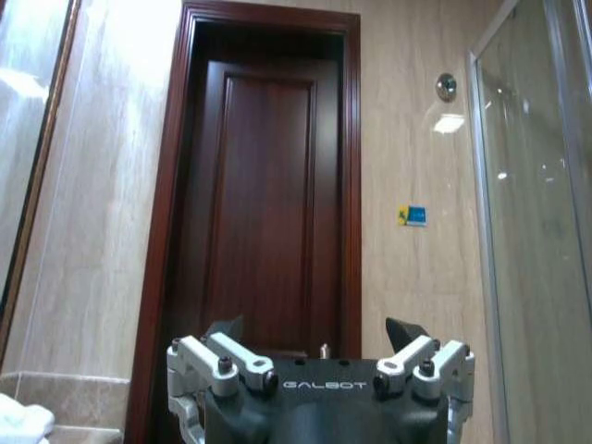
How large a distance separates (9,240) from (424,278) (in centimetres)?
157.8

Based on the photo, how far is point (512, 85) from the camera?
1205 mm

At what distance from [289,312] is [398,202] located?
1.856ft

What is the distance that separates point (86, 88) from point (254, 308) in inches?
38.99

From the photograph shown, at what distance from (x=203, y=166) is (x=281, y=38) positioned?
1.896 feet

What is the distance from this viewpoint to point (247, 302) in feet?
4.03

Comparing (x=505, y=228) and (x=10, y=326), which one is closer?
(x=10, y=326)

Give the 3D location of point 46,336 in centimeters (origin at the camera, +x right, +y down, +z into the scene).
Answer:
(-89.8, 29.6, 105.7)

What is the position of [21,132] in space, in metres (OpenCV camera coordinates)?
(-1.100, -0.273, 1.183)

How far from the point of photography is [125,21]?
4.351 feet

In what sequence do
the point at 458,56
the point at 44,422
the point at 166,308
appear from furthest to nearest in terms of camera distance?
the point at 458,56 > the point at 166,308 > the point at 44,422

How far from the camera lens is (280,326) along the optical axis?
3.997 ft

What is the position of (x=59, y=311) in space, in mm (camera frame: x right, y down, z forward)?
(-869, 234, 1078)

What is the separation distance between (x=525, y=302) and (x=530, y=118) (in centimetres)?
50.4

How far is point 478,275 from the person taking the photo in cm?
123.7

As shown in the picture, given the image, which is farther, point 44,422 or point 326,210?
point 326,210

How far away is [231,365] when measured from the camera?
12.8cm

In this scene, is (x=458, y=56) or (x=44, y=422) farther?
(x=458, y=56)

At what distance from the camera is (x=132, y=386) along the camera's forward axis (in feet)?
3.36

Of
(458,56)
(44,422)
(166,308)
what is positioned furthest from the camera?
(458,56)

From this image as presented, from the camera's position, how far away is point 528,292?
1.03 metres

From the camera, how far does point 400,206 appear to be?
1253 mm

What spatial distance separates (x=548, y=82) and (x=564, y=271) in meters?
0.49
